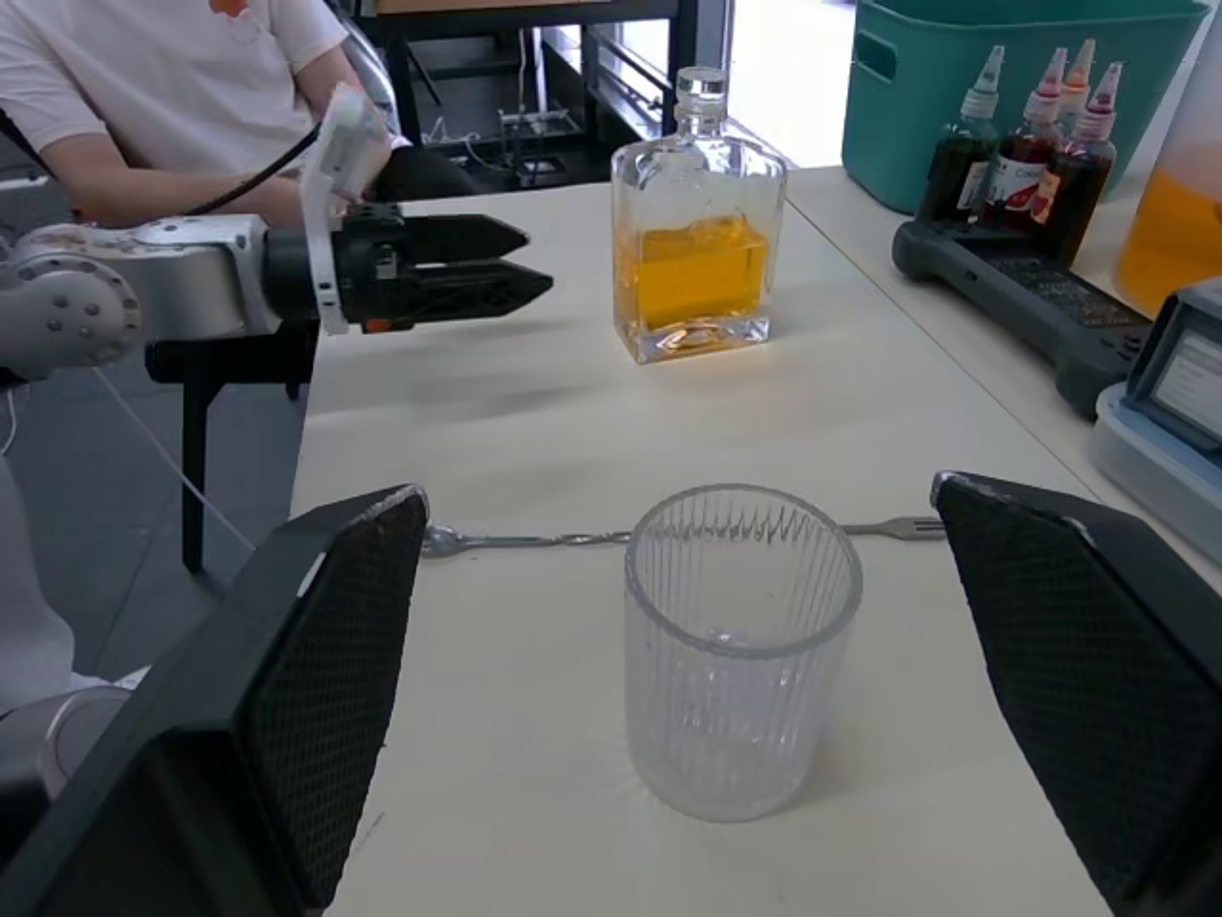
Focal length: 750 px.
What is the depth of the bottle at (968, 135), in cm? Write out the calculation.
Physical size ≈ 3.6 cm
Opposite edges: (946, 128), (995, 144)
Apparent size = √((995 − 946)² + (144 − 128)²) = 52 px
Distance from the camera = focal length × physical size / apparent size = 750 × 3.6 / 52 = 51.9 cm
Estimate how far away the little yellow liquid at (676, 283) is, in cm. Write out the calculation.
Physical size ≈ 8.8 cm
Opposite edges: (617, 283), (762, 283)
Apparent size = 762 − 617 = 145 px
Distance from the camera = focal length × physical size / apparent size = 750 × 8.8 / 145 = 45.5 cm
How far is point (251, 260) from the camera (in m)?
0.360
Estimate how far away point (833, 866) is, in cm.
23.8
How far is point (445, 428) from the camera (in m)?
0.411
